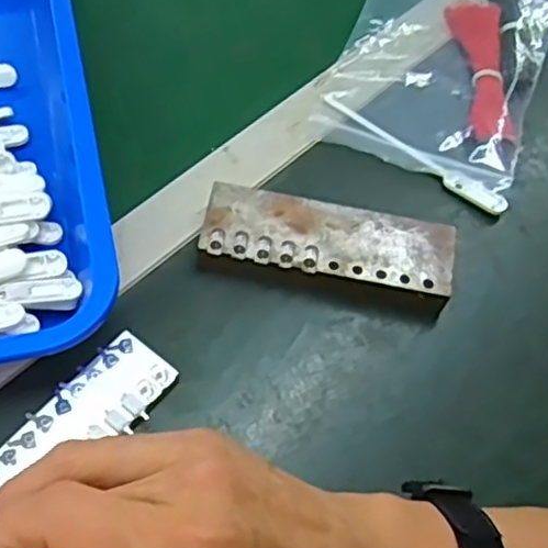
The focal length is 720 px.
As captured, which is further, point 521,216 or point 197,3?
point 197,3

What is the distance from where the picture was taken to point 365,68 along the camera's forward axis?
0.536m

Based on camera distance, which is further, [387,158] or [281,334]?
[387,158]

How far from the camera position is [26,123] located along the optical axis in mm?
475

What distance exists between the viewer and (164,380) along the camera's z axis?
38.7cm

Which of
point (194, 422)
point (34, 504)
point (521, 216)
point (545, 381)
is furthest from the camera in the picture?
point (521, 216)

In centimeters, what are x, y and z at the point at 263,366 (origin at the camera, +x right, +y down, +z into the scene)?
(-0.6, 5.3, 40.9)

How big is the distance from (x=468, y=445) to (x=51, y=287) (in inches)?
9.68

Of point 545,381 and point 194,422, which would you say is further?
point 545,381

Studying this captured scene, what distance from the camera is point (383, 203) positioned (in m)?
0.461

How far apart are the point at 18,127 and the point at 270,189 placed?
16.6 cm

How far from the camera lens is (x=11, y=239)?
40.8 cm

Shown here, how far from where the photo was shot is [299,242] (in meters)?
0.430

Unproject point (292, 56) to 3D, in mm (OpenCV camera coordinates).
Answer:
(13, -158, 548)

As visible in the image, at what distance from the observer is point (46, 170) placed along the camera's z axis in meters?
0.460

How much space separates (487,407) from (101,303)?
222 mm

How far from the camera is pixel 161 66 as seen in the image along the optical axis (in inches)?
21.44

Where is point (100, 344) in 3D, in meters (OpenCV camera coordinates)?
(-0.096, 0.039, 0.394)

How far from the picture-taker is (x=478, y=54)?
0.544m

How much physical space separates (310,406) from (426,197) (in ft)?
0.549

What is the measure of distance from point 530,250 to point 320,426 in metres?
0.186

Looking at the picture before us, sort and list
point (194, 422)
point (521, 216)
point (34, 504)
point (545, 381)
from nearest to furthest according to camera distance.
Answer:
point (34, 504) → point (194, 422) → point (545, 381) → point (521, 216)

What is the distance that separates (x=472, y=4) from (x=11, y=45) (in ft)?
1.105
